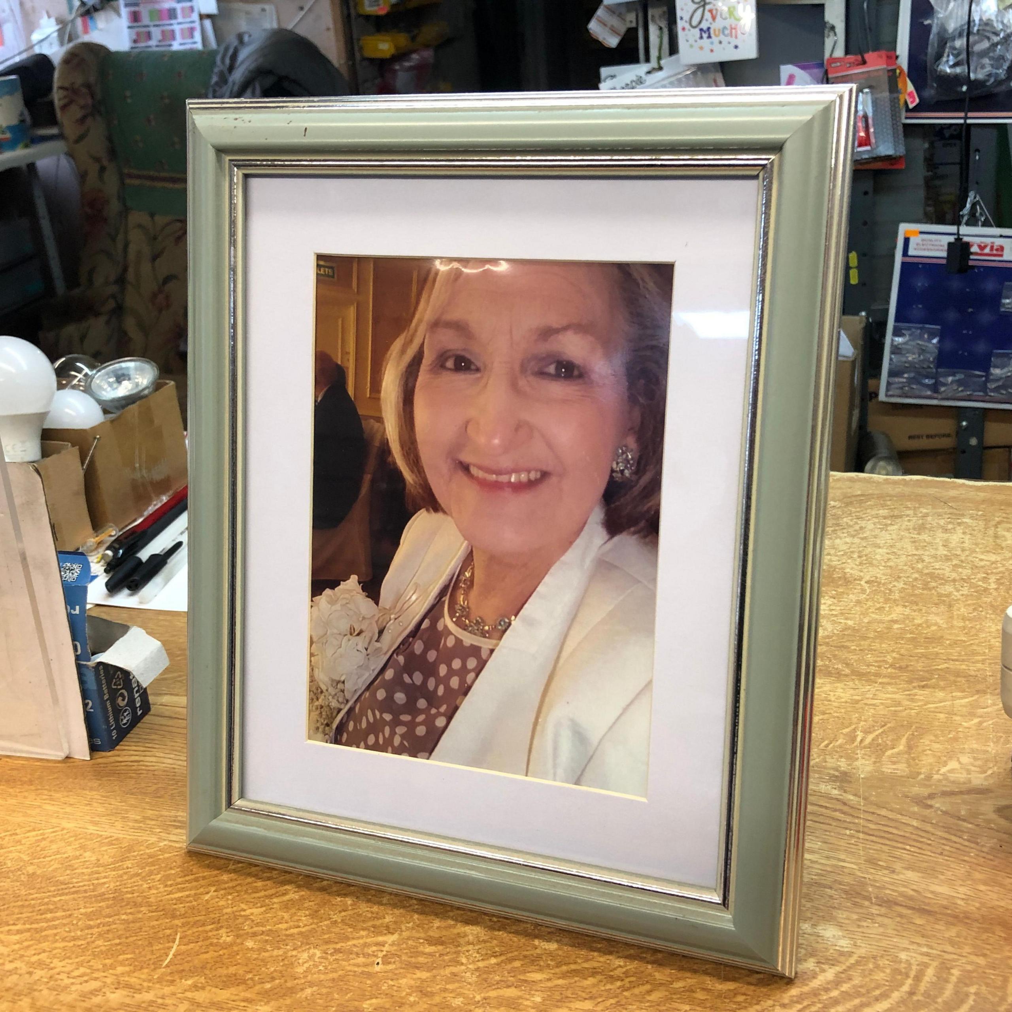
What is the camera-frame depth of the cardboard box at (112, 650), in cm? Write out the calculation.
Opposite edges: (77, 551), (111, 750)
Actual size across the line of sight ≈ 12.1 cm
Size in the image = sqrt((111 - 77)^2 + (750 - 551)^2) = 202 px
Focal length ≈ 960 px
Depth = focal length * actual size / size in the image = 960 * 12.1 / 202 = 57.5 cm
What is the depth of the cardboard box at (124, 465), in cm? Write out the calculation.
Opposite edges: (43, 439), (175, 385)
Actual size across the line of sight ≈ 13.8 cm
Size in the image = sqrt((175 - 43)^2 + (439 - 385)^2) = 143 px
Depth = focal length * actual size / size in the image = 960 * 13.8 / 143 = 92.6 cm
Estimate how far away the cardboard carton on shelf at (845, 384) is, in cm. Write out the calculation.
Opposite edges: (855, 315), (841, 472)
Actual size across the line of sight ≈ 29.7 cm
Size in the image = sqrt((855 - 841)^2 + (472 - 315)^2) = 158 px
Depth = focal length * actual size / size in the image = 960 * 29.7 / 158 = 180.5 cm
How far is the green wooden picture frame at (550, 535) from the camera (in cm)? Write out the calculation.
Opposite edges: (528, 94), (534, 921)
Actual size across the line of sight ≈ 35.5 cm
Size in the image = sqrt((534 - 528)^2 + (921 - 94)^2) = 827 px
Depth = focal length * actual size / size in the image = 960 * 35.5 / 827 = 41.2 cm
